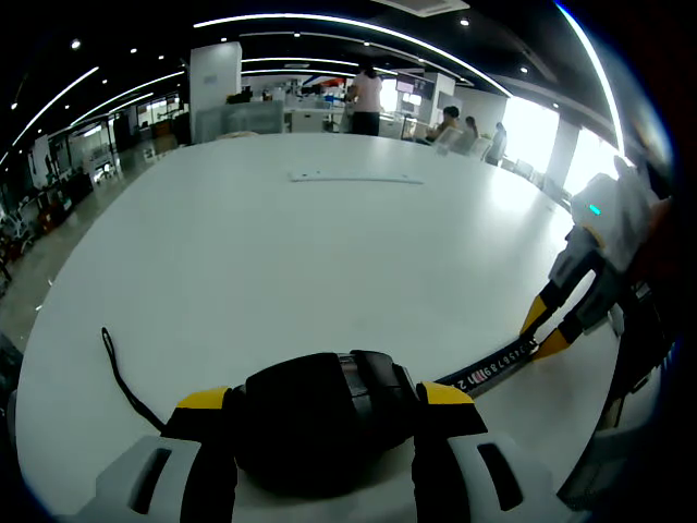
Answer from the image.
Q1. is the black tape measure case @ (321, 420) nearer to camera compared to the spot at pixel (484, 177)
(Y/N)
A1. Y

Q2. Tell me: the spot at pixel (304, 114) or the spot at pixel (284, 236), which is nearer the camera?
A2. The spot at pixel (284, 236), by the look of it.

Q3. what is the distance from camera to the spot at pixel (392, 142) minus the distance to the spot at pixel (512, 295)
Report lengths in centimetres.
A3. The gap is 65.9 cm.

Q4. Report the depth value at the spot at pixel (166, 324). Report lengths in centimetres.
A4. Depth: 16.1 cm.

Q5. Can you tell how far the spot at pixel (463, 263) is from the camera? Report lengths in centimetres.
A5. I'd estimate 26.8 cm.

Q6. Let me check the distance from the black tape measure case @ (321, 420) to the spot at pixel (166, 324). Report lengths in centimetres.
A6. Close to 17.7 cm.

